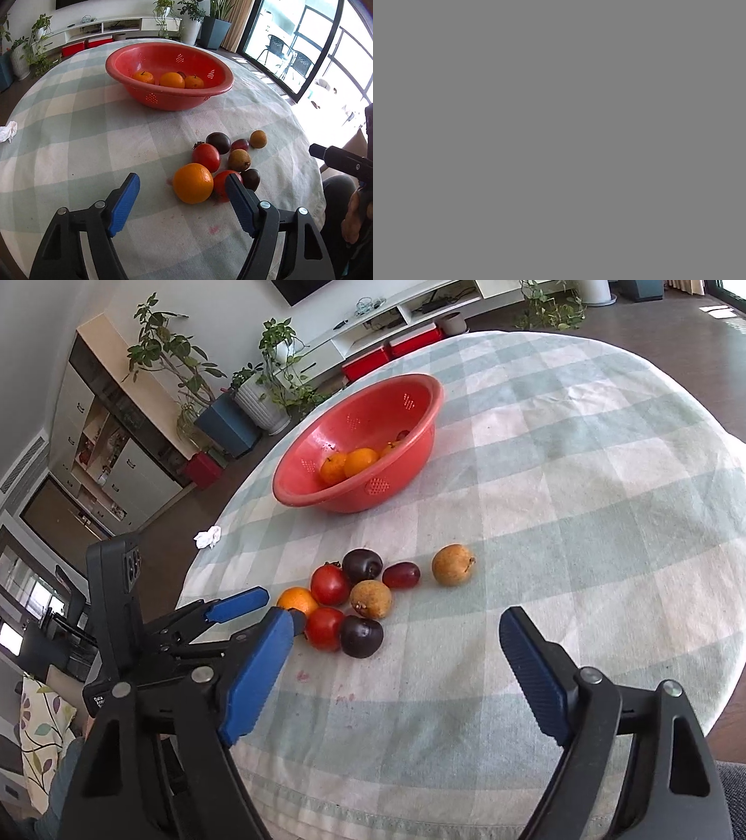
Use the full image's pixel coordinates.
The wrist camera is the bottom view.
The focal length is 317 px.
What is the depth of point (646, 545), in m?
0.143
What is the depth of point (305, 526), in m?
0.338
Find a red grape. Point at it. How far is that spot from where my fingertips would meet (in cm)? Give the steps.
Where the fingertips would meet: pixel (397, 612), depth ≈ 12.9 cm
Red grape: pixel (400, 574), depth ≈ 21.3 cm
Ahead = object depth − fingertip depth = 21.3 − 12.9 = 8.4 cm
Right of the fingertips ≈ 0.4 cm
Down from the fingertips ≈ -0.4 cm
Distance = √(ahead² + right² + down²) = √(8.4² + 0.4² + (-0.4)²) = 8.4 cm
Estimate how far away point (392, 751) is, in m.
0.146
